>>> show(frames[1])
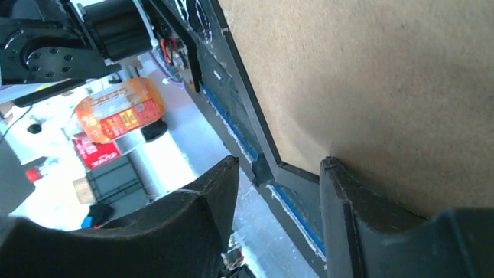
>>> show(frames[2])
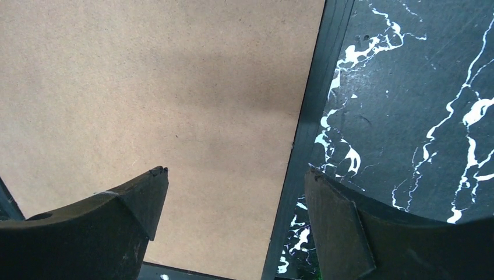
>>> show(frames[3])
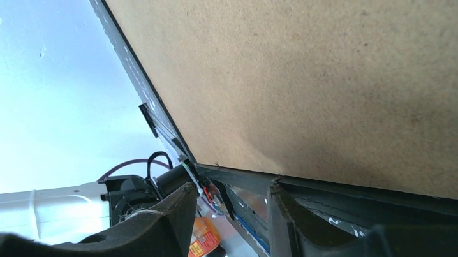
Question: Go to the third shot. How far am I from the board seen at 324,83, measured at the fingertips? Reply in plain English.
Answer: It measures 0.082 meters.

